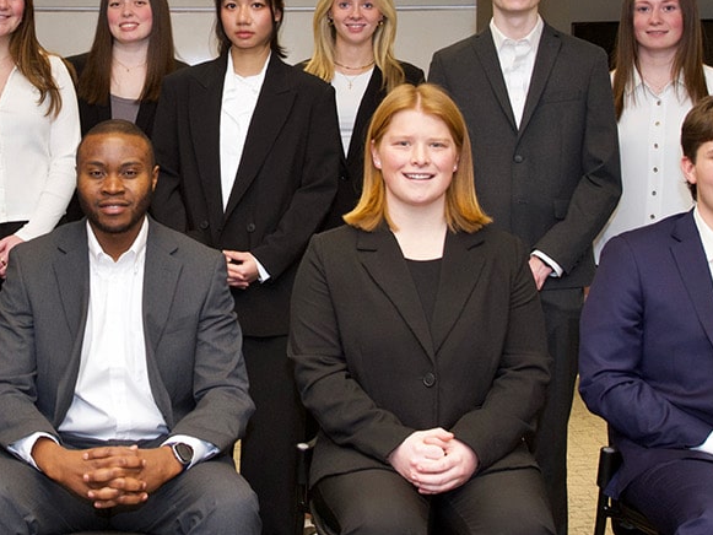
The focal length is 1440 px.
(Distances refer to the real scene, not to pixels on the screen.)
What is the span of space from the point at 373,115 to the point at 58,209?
1040 millimetres

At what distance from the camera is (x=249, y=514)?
3141 mm

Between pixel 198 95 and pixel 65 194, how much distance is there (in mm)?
524

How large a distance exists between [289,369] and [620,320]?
38.8 inches

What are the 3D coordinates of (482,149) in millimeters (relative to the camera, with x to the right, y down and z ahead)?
(357, -338, 4233)

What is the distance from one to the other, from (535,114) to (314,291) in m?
1.07

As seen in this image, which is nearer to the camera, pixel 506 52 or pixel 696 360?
pixel 696 360

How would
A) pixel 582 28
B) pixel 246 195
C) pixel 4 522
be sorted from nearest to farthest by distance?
pixel 4 522, pixel 246 195, pixel 582 28

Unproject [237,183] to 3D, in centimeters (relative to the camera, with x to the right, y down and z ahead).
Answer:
(-34, -24, 410)

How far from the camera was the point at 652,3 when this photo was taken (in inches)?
171

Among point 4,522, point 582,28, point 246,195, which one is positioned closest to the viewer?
point 4,522

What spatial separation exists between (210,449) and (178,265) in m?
0.48

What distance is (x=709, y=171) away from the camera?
3.54 meters

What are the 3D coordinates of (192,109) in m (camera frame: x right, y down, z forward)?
(-0.47, -0.45, 4.13)

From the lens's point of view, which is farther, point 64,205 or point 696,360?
point 64,205

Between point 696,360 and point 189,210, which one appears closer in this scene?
point 696,360

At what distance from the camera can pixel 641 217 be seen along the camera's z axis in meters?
4.39

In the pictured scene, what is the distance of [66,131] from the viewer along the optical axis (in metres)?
4.34

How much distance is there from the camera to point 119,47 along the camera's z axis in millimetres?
4570

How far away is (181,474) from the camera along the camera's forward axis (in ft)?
10.7

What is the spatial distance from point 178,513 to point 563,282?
1496 mm

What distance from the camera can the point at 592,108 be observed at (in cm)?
423

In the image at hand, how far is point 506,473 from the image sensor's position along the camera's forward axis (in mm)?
3326
